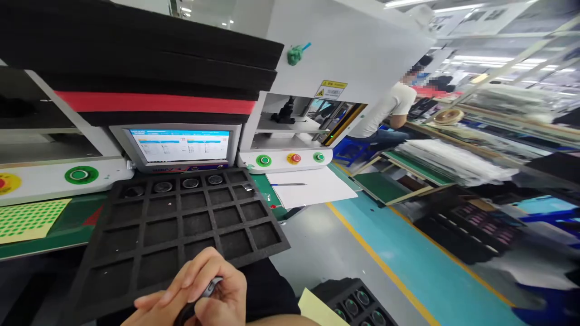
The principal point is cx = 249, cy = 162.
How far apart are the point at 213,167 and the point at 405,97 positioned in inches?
60.08

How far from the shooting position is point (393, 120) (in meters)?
1.274

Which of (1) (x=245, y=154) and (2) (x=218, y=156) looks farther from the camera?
(1) (x=245, y=154)

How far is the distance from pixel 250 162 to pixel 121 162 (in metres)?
0.360

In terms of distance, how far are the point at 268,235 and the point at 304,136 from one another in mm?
538

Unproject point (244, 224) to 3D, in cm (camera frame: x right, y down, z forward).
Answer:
(-1.2, 18.6, 32.9)

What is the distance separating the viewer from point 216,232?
0.309 meters

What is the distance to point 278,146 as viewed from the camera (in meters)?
0.589

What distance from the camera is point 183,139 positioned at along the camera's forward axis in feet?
1.207

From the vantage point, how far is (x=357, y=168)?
1812mm

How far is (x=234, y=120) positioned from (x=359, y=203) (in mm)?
1511

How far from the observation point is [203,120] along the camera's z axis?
1.074ft

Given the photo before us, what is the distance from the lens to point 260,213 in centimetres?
38.4

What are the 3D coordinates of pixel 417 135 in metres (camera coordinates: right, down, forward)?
(2.105, -0.471, 1.817)

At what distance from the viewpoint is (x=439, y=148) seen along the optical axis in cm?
116.9

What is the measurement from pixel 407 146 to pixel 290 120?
1301 mm

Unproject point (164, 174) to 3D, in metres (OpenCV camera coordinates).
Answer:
(-0.258, 0.046, 0.437)

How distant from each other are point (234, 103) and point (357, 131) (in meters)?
1.533

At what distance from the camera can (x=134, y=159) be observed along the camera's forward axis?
15.02 inches
